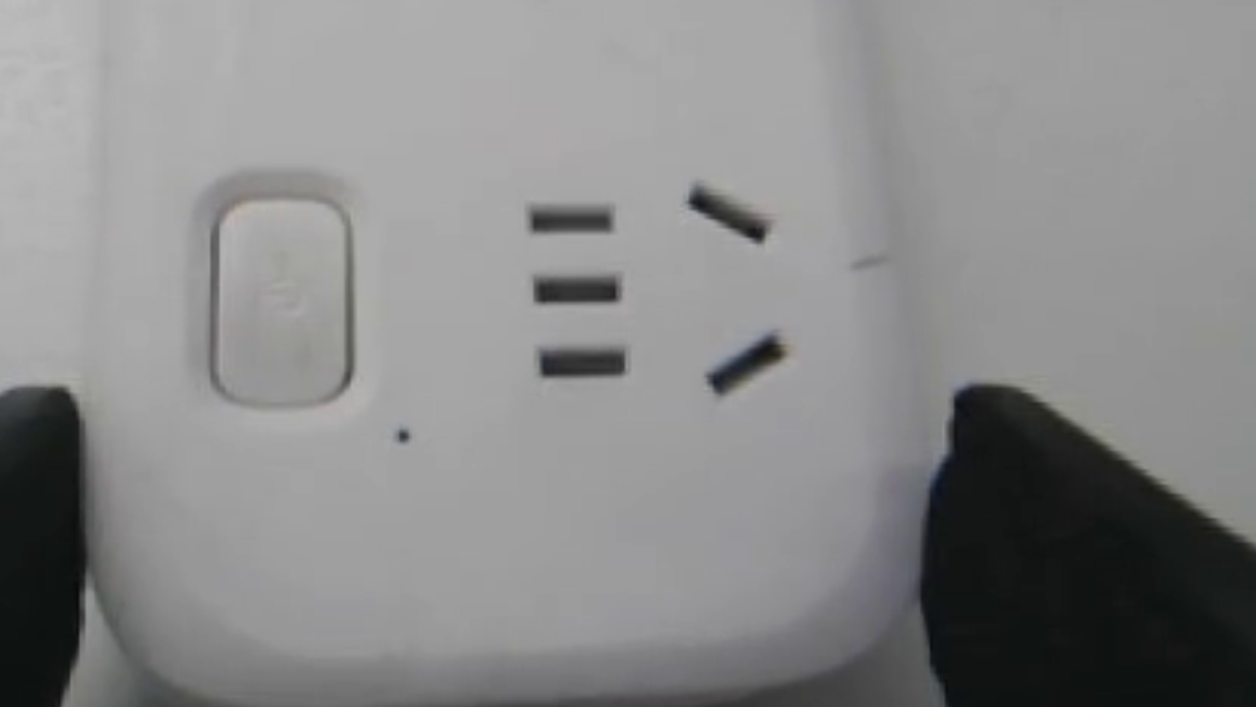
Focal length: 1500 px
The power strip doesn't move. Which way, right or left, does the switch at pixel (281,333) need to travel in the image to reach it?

Right

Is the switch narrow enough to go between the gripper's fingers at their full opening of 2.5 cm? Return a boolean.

True

